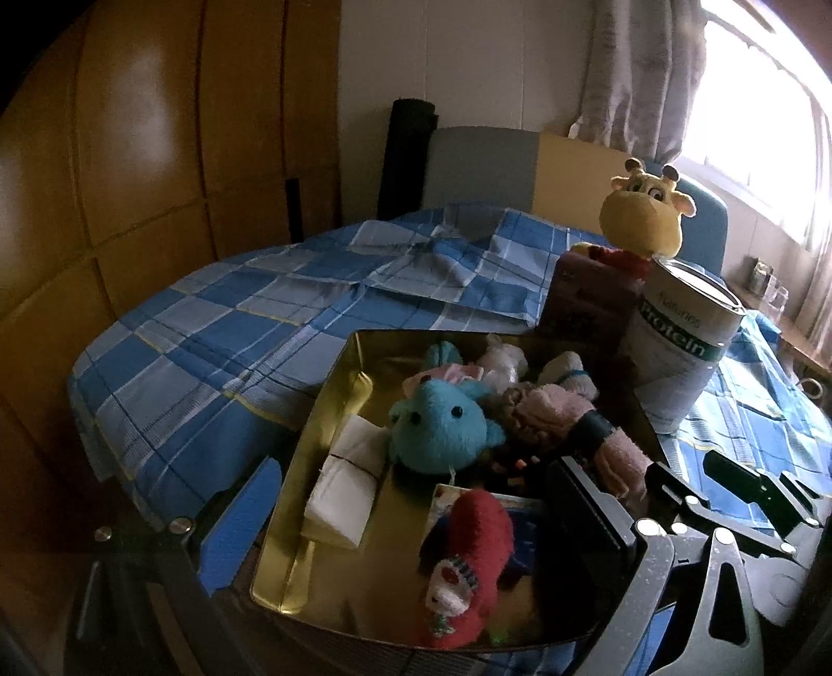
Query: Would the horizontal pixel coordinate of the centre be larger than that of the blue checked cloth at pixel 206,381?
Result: Yes.
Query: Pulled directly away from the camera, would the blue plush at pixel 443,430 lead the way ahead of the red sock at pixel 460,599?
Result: Yes.
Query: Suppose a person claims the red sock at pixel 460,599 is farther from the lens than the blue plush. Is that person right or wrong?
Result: Wrong.
